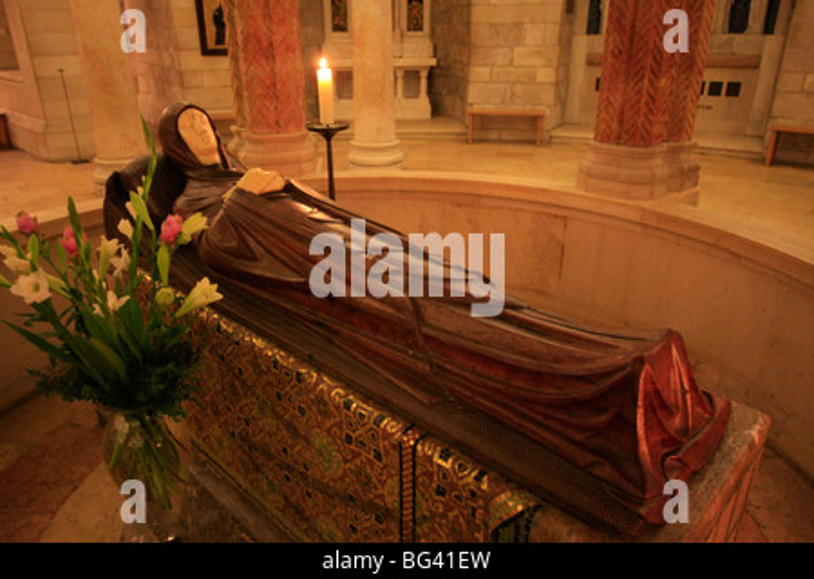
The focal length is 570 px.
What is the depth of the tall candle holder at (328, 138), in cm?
255.1
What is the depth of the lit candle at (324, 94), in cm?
255.7
